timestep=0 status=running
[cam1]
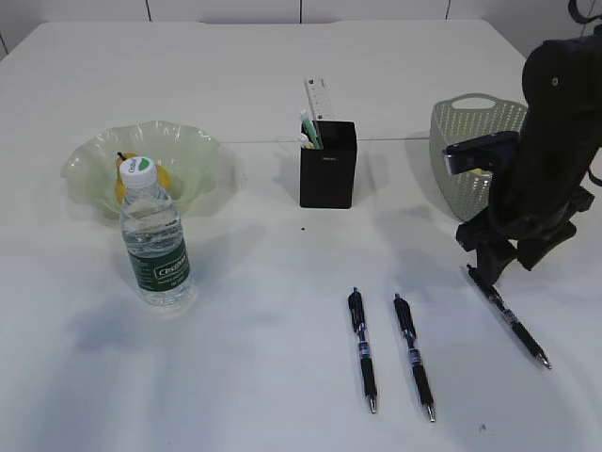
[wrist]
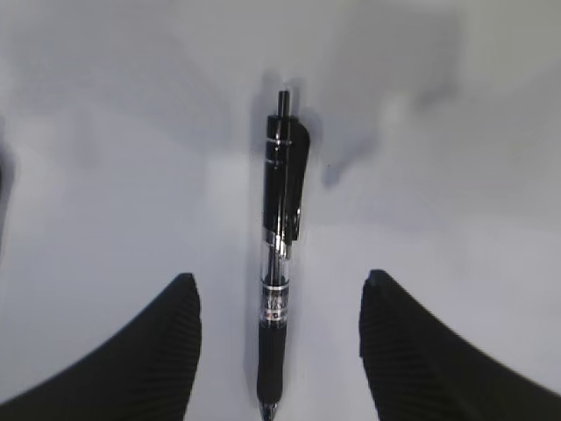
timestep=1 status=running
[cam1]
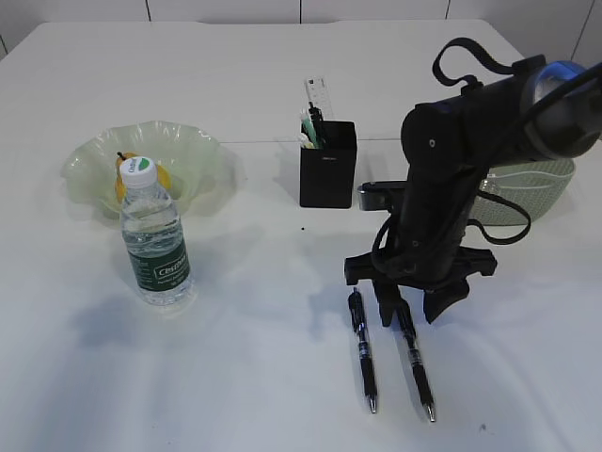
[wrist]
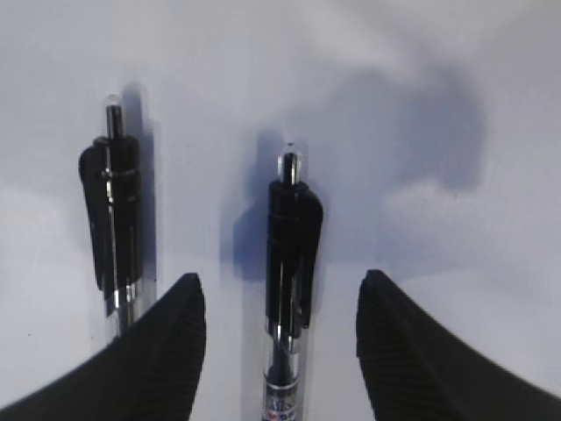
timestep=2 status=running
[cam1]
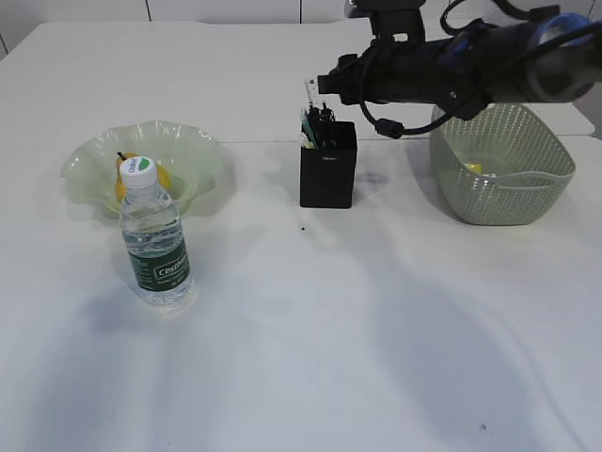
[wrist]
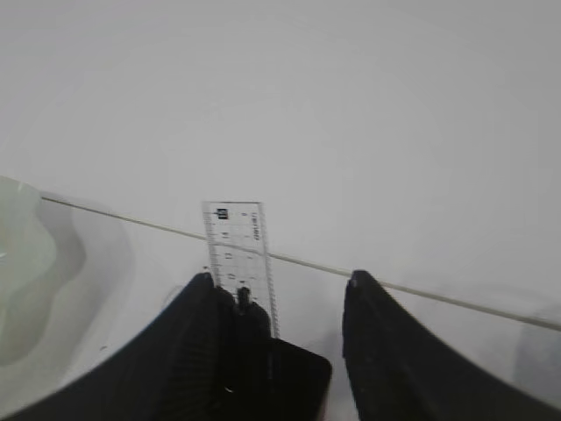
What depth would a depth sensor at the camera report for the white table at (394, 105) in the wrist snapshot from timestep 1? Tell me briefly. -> Maybe 11.8cm.
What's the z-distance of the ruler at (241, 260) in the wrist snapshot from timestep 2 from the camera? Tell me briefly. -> The depth is 18.5cm.
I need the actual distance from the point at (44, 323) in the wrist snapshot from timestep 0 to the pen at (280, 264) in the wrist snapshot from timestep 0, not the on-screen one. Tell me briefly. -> Looks like 10.1cm.
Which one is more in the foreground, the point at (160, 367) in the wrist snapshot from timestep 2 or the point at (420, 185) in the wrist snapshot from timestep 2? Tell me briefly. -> The closer one is the point at (160, 367) in the wrist snapshot from timestep 2.
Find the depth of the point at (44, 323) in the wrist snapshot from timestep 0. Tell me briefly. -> About 17.8cm from the camera.
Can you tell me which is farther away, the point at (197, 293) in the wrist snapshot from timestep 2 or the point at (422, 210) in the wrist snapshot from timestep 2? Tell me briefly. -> The point at (422, 210) in the wrist snapshot from timestep 2.
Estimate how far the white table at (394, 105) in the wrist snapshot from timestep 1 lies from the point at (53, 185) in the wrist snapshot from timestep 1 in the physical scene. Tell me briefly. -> roughly 10.2cm
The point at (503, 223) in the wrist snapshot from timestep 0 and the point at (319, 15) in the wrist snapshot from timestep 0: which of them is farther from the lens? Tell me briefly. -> The point at (503, 223) in the wrist snapshot from timestep 0 is the more distant one.
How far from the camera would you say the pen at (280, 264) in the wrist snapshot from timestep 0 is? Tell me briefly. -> About 16.8cm from the camera.
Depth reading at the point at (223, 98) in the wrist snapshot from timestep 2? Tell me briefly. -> Looks like 51.9cm.
